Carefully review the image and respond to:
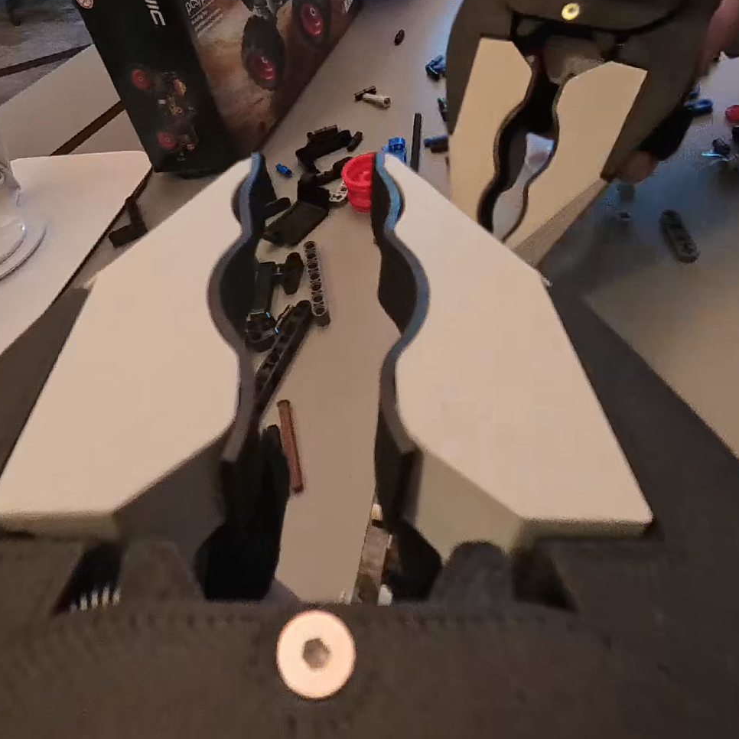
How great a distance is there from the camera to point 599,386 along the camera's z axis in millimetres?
83

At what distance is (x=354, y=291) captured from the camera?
30.7cm

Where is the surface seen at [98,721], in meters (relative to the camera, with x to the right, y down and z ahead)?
(-0.021, 0.024, 0.051)

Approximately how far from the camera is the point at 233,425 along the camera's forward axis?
75mm

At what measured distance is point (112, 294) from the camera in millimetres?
89

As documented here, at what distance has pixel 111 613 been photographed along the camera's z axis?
0.185ft

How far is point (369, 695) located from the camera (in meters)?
0.054

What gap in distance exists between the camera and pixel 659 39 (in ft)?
0.662

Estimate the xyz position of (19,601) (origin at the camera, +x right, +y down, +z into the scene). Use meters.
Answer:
(-0.032, 0.020, 0.060)

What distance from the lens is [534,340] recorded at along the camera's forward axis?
8.7 centimetres

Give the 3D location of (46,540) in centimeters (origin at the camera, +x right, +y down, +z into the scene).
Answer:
(-3.3, 1.6, 6.5)

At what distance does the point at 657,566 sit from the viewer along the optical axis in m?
0.067
